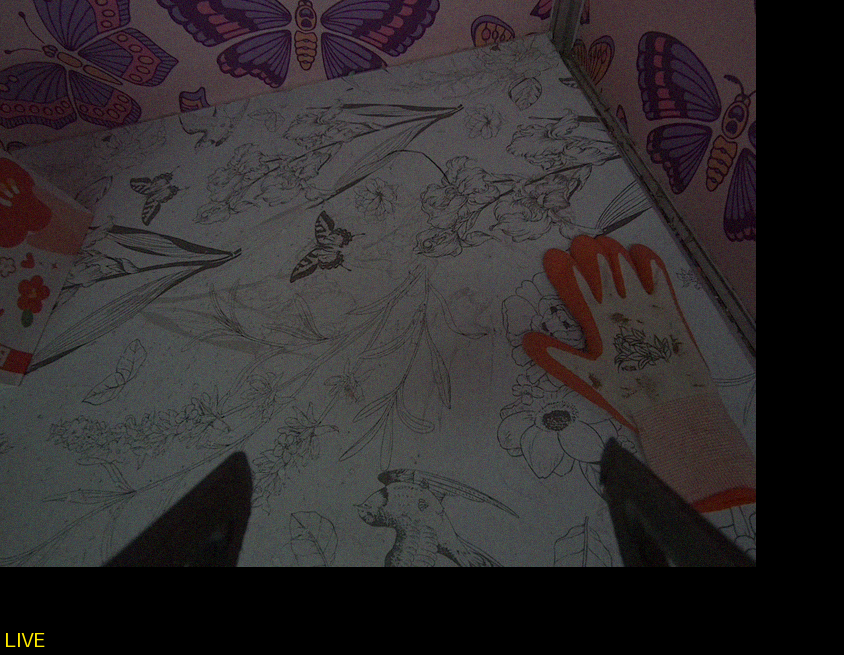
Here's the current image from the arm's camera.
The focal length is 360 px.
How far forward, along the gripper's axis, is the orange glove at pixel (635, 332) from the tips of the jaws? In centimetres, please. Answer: 18.2 centimetres
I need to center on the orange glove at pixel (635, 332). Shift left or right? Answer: Right
